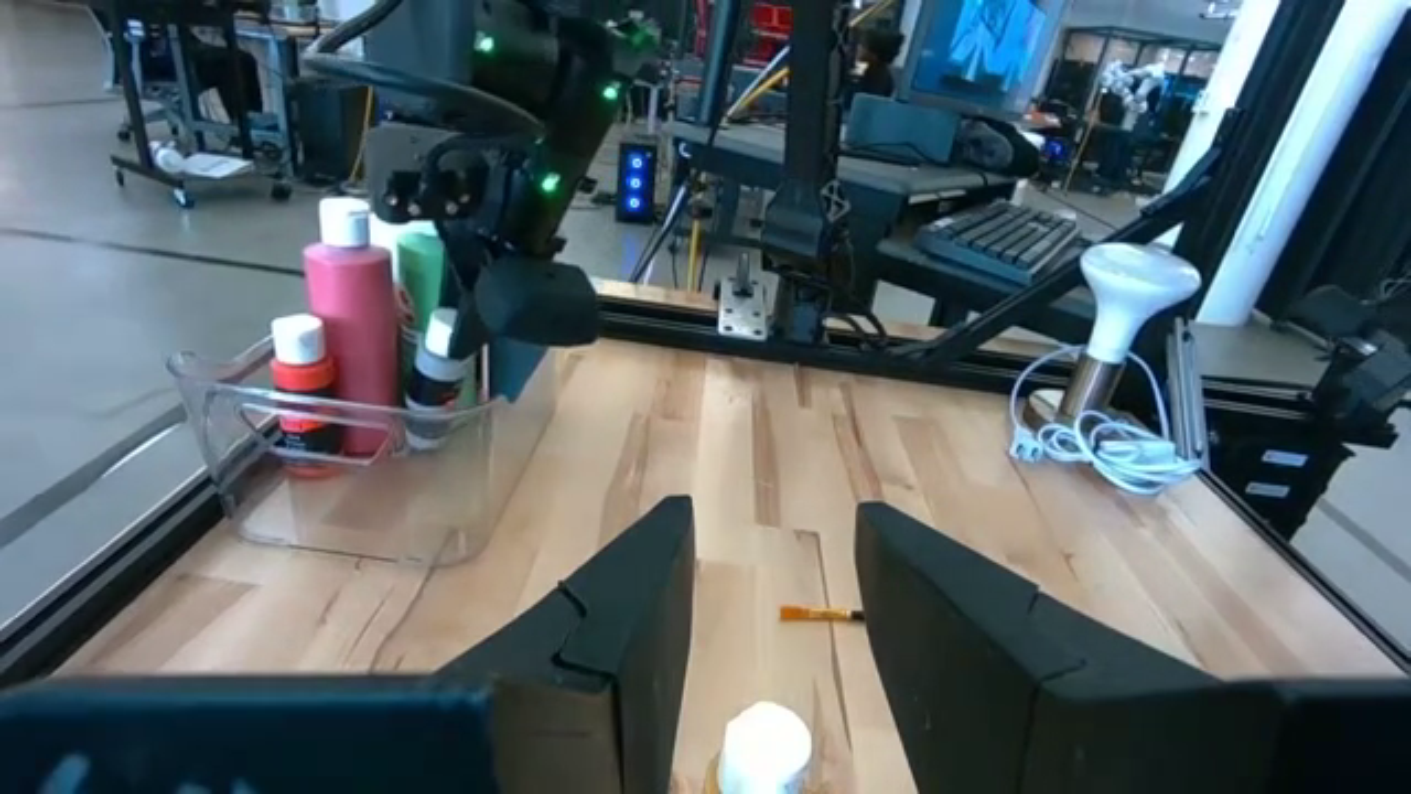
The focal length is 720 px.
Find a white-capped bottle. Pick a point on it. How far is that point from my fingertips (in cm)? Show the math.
Where the fingertips would meet: at (778, 528), depth: about 11.0 cm
White-capped bottle: at (768, 748), depth: about 21.6 cm
Forward = object depth - fingertip depth = 21.6 - 11.0 = 10.6 cm
Right of the fingertips: about 0.7 cm
Down from the fingertips: about 8.5 cm
Total distance = sqrt(forward^2 + right^2 + down^2) = sqrt(10.6^2 + 0.7^2 + 8.5^2) = 13.6 cm
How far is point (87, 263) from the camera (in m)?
2.71
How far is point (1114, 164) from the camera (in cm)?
447.7
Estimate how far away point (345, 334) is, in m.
0.44
